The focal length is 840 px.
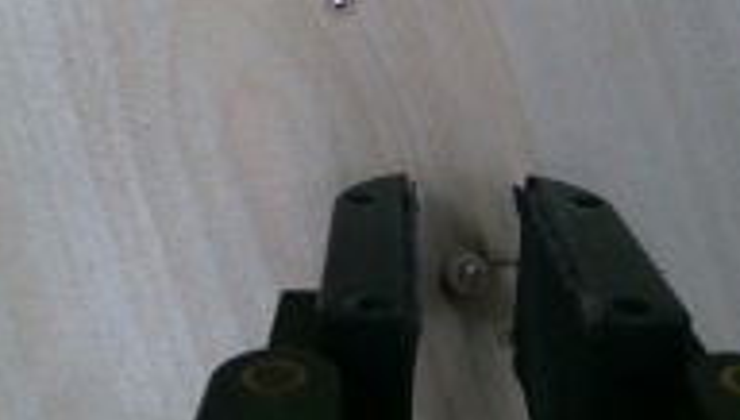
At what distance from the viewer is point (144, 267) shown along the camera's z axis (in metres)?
0.116

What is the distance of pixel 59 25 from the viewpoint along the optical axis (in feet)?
0.365

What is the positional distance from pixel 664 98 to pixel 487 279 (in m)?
0.034

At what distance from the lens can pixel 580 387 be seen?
7.1 centimetres

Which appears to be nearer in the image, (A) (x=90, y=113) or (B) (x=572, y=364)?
(B) (x=572, y=364)

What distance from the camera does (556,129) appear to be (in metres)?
0.113

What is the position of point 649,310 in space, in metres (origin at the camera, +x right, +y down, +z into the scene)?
(0.023, 0.008, 0.070)

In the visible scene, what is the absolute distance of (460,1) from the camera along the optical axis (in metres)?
0.111

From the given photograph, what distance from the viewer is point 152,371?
0.118 metres

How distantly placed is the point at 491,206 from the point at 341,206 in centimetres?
3.2

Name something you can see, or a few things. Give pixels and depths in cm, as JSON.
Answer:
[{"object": "small pearl earring", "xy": [464, 279], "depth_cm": 11.6}]

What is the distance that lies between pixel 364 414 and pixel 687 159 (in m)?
0.064

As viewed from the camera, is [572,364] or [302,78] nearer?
[572,364]

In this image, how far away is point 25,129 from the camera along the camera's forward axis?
0.113 metres

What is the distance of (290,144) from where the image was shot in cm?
11.3

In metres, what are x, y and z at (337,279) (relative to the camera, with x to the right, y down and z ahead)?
(-0.003, 0.006, 0.077)

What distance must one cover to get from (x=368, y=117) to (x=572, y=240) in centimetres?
4.2
